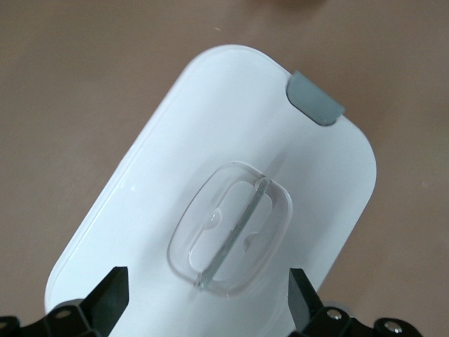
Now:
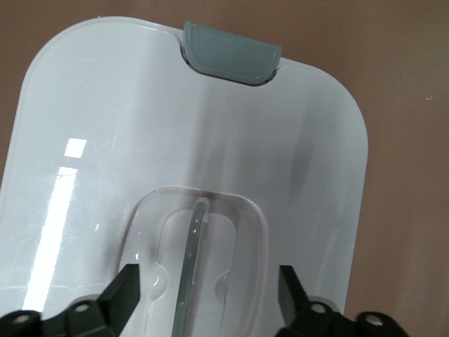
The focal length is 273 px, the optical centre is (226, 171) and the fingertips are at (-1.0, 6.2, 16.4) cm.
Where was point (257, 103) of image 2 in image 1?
[317, 136]
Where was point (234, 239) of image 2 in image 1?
[269, 214]
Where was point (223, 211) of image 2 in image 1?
[268, 193]
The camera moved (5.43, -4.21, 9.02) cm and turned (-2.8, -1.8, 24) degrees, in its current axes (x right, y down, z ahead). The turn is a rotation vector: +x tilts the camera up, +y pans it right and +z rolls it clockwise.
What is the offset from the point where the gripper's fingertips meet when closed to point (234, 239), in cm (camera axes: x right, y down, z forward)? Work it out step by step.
Same point in image 1: (269, 214)
Lens distortion: small
With the camera's turn undone = (269, 214) rotated by (2.8, 1.8, -24) degrees = (288, 178)
Disparity in y = 178 - 239 = -61 px
Pixels from centre = 178 - 171 = 7 px
Depth = (focal length * move down - pixels from centre * move ahead) / disparity = (273 * (-4.21) - 7 * 9.02) / (-61) = (-1149.33 - 63.14) / (-61) = -1212.47 / (-61) = 19.9 cm
Right of the camera = (x - centre x) * depth / focal length = (234 - 226) * 19.9 / 273 = 0.6 cm
Down from the camera = (y - centre y) * depth / focal length = (239 - 171) * 19.9 / 273 = 5.0 cm
Offset = (right, down, depth) - fingertips = (0.6, 5.0, 19.9) - (-1.0, 6.2, 16.4) = (1.6, -1.2, 3.5) cm
Between the fingers? no
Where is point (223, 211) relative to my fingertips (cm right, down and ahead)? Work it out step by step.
Same point in image 1: (268, 193)
Lens distortion: small
With the camera's turn undone = (268, 193) rotated by (2.8, 1.8, -24) degrees = (279, 159)
Disparity in x = 279 - 223 = 56 px
Pixels from centre = 279 - 226 = 53 px
Depth = (focal length * move right - pixels from centre * move ahead) / disparity = (273 * 5.43 - 53 * 9.02) / 56 = (1482.39 - 478.06) / 56 = 1004.33 / 56 = 17.9 cm
Right of the camera = (x - centre x) * depth / focal length = (223 - 226) * 17.9 / 273 = -0.2 cm
Down from the camera = (y - centre y) * depth / focal length = (211 - 171) * 17.9 / 273 = 2.6 cm
Offset = (right, down, depth) - fingertips = (-0.2, 2.6, 17.9) - (-1.0, 6.2, 16.4) = (0.8, -3.6, 1.5) cm
Between the fingers? no
